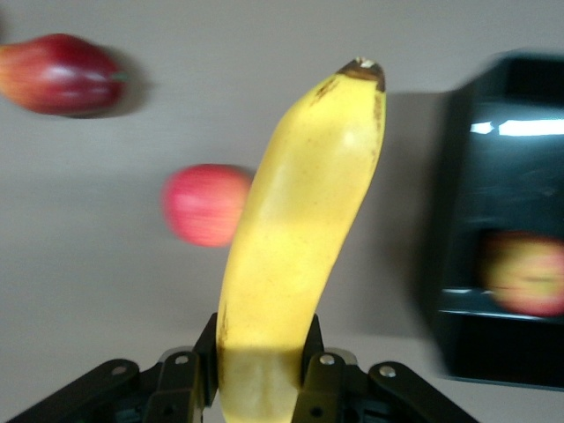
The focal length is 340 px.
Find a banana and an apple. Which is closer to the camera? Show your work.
Banana: pixel (315, 169), depth ≈ 10.3 cm
Apple: pixel (522, 268), depth ≈ 28.0 cm
Comparison: 10.3 < 28.0
Closer to the camera: banana
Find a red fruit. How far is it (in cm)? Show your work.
Position in the image: (55, 74)
Edges: (62, 33), (62, 115)
Apparent span = 115 − 33 = 82 px
Actual span ≈ 6.7 cm
Distance = focal length × actual span ÷ apparent span = 340 × 6.7 ÷ 82 = 27.8 cm
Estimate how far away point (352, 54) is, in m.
0.32
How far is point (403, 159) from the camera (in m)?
0.33
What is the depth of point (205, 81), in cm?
32.7
